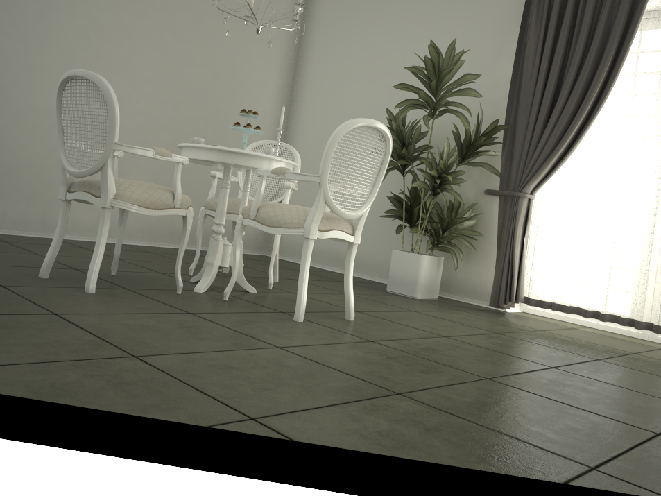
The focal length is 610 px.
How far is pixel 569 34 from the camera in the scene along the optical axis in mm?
4574

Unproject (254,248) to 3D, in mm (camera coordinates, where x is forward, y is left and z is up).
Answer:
(6952, 855, -5)

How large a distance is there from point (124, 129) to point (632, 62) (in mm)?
4318

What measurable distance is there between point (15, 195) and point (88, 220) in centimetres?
67

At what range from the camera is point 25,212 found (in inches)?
200

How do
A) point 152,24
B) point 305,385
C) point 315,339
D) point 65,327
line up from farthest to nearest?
point 152,24, point 315,339, point 65,327, point 305,385

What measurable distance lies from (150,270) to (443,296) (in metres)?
2.57

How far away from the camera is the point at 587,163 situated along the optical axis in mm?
4613

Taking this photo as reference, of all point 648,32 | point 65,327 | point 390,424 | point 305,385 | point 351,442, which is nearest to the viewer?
point 351,442

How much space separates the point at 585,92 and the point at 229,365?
3637mm

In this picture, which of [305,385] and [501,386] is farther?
[501,386]

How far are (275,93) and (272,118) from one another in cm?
28

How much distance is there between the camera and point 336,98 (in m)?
6.50

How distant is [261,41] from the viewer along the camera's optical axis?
6.57 metres

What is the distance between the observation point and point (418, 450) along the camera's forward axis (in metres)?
1.55

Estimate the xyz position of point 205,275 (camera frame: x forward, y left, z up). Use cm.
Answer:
(360, 73, -16)

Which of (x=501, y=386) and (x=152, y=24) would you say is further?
(x=152, y=24)

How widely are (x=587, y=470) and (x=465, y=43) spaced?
4585 mm

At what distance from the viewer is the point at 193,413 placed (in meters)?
1.55

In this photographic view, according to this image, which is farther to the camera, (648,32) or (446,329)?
(648,32)

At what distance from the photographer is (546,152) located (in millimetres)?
4570

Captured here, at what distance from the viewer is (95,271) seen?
2.97 m

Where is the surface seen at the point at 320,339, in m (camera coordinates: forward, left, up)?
(2.72, 0.05, -0.40)
